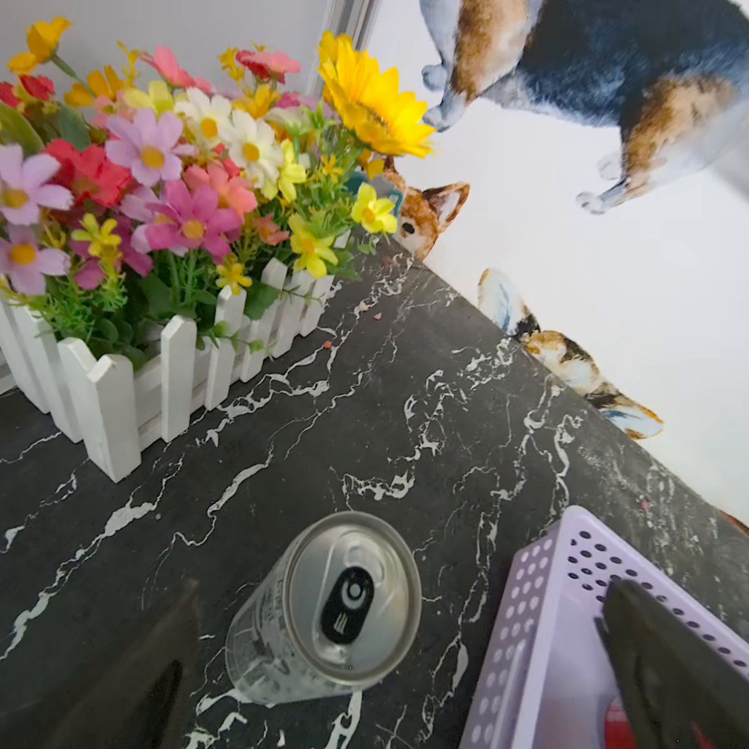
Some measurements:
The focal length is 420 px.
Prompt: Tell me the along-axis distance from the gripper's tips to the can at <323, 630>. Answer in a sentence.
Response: The approach depth from the fingertips to the can at <323, 630> is about 2.8 centimetres.

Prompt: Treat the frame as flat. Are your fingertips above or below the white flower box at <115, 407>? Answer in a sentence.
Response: In the frame, the fingertips are below the white flower box at <115, 407>.

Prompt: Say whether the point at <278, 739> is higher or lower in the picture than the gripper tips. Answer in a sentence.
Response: In the picture, the point at <278, 739> appears lower than the gripper tips.

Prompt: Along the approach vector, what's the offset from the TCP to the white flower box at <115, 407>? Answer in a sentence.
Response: Looking down the gripper's axis, the fingertips are behind the white flower box at <115, 407> by 11.8 centimetres.

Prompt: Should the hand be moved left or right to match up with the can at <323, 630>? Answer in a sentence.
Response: Compared with the jaws, the can at <323, 630> is off to the left.

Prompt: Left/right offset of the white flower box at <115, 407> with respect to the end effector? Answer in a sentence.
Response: For the fingers to line up with the white flower box at <115, 407>, the hand should shift 14.8 centimetres to the left.

